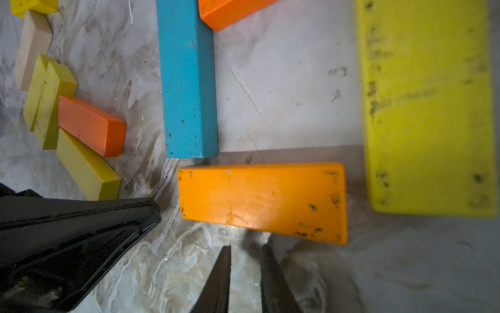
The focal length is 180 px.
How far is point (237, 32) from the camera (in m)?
0.094
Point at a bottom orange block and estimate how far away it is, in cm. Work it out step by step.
Position in the image: (262, 201)
Edge pixels: (261, 164), (262, 230)
Apparent size = sqrt((262 - 261)^2 + (230 - 164)^2) = 66 px
Actual size: about 2.8 cm
Depth = focal length * actual size / apparent size = 180 * 2.8 / 66 = 7.6 cm
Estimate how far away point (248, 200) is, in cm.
8.2
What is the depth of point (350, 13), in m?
0.071
